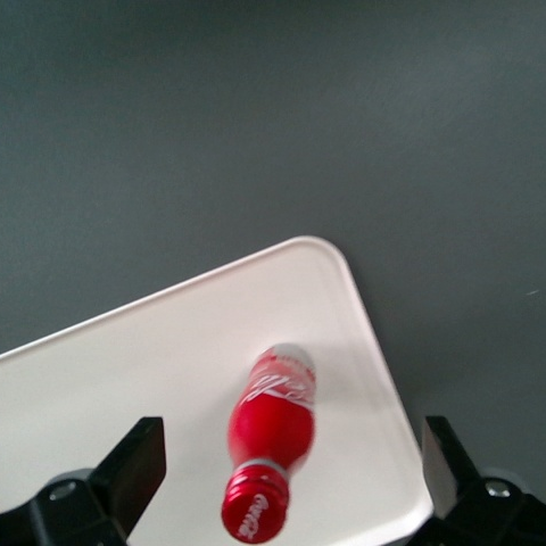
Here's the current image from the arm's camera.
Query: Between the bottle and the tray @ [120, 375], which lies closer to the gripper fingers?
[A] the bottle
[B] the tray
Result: [A]
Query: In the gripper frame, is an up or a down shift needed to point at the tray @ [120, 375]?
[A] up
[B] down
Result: [B]
